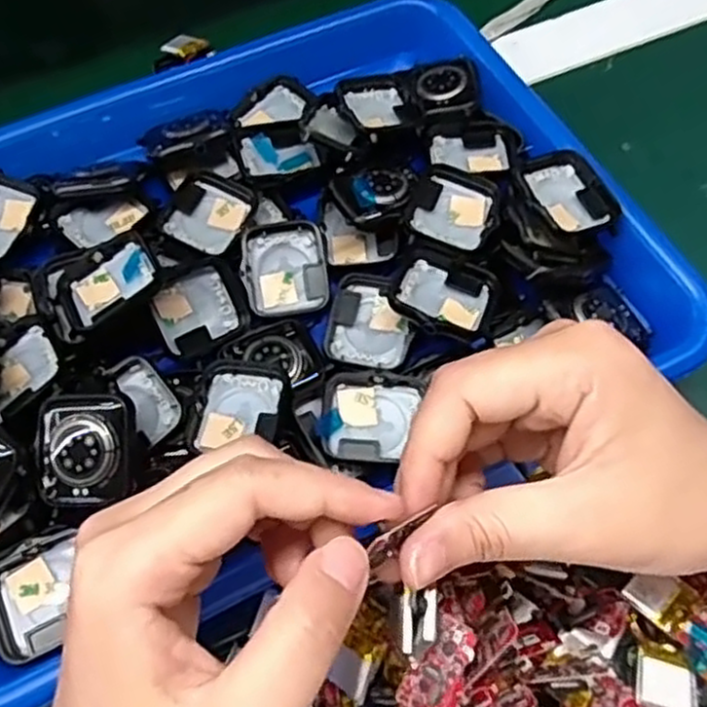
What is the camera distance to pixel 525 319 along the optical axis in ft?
1.059

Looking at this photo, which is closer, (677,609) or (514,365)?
(514,365)

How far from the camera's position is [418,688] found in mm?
234

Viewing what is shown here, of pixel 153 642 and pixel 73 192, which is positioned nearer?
pixel 153 642

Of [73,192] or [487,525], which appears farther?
[73,192]

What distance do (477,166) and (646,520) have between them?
19.8 centimetres

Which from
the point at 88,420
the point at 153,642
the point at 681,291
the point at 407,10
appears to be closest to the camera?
the point at 153,642

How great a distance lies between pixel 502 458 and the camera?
0.262 metres

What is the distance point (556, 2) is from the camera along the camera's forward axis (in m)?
0.446

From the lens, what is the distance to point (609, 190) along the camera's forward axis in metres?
0.330

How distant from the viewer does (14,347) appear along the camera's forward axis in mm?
293

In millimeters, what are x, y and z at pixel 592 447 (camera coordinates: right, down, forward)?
(67, 26, 215)

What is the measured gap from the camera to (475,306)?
0.317m

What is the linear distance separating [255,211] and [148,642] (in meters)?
0.215

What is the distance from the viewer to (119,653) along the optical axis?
177mm

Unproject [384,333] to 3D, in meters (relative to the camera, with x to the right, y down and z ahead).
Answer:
(0.013, -0.009, 0.324)

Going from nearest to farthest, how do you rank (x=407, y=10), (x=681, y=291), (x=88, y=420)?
(x=88, y=420) < (x=681, y=291) < (x=407, y=10)

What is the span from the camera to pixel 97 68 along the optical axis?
1.044 metres

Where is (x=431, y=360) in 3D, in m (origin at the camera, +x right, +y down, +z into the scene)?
(0.032, 0.003, 0.314)

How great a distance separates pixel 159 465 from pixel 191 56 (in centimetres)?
24.2

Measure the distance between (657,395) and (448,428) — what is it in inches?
2.35

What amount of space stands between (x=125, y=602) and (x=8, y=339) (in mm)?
157
